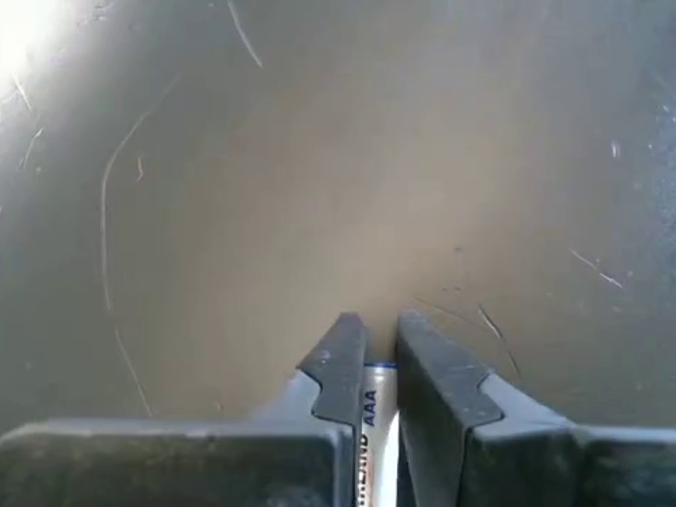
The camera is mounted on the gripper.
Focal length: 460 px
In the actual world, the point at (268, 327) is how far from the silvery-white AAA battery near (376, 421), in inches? Approximately 1.2 inches.
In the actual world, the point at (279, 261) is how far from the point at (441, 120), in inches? Approximately 2.0 inches.
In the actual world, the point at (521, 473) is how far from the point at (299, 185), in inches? Approximately 3.2 inches.
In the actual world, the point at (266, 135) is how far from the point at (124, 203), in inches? Approximately 1.6 inches.
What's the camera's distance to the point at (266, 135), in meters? I'd estimate 0.113 meters.
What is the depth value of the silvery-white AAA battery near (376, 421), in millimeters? The silvery-white AAA battery near (376, 421) sits about 87 millimeters away.
